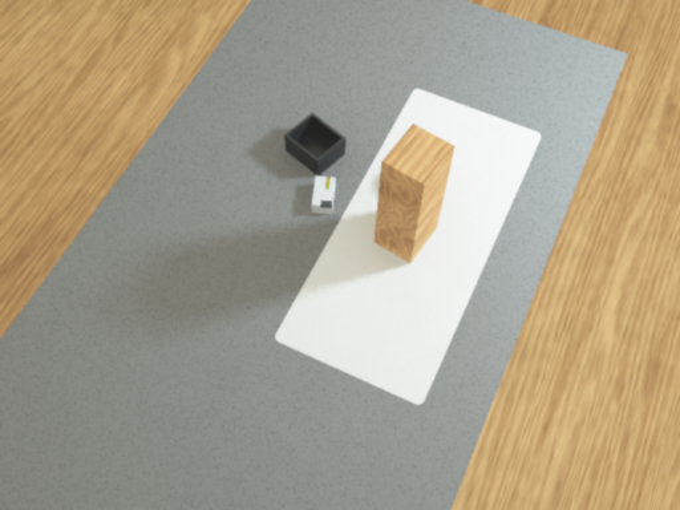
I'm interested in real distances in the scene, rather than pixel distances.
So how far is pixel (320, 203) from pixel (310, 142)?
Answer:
roughly 125mm
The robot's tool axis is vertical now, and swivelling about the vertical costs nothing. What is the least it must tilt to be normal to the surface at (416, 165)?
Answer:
roughly 0 deg
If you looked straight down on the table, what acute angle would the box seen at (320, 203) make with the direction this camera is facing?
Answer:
roughly 4 deg
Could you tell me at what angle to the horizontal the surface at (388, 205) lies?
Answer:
roughly 90 deg
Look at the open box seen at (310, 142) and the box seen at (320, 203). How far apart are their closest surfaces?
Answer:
roughly 13mm
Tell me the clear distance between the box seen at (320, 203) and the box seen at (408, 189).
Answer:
roughly 76mm
